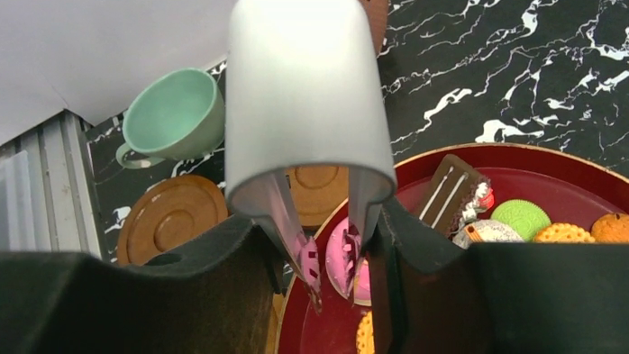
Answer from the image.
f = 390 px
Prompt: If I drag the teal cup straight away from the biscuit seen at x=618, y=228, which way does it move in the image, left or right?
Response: left

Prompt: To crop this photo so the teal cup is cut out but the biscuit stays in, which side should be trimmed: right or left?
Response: left

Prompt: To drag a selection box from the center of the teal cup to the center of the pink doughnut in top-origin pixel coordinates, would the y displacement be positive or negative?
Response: positive

